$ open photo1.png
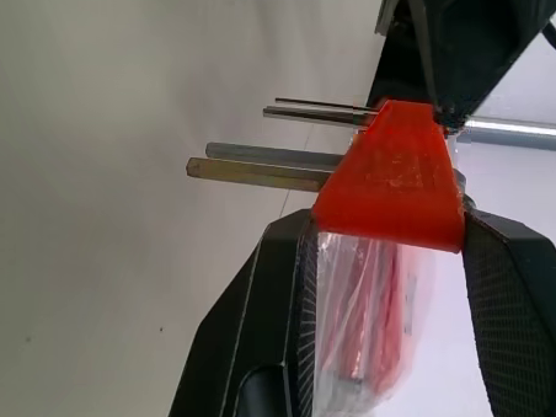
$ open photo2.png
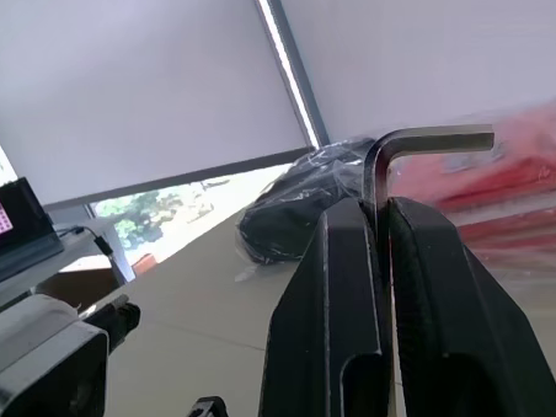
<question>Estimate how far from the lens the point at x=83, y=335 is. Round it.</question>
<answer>16cm</answer>
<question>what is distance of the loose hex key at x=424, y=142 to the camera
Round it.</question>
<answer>10cm</answer>
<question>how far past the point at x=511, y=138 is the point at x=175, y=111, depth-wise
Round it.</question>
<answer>67cm</answer>
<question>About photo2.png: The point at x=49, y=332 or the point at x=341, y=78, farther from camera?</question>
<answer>the point at x=341, y=78</answer>
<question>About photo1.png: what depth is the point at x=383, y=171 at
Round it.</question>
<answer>10cm</answer>
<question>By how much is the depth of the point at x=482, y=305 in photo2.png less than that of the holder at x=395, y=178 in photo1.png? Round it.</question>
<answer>3cm</answer>
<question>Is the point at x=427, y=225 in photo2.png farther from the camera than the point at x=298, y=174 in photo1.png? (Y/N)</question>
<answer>N</answer>
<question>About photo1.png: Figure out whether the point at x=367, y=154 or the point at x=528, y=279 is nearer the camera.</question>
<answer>the point at x=528, y=279</answer>
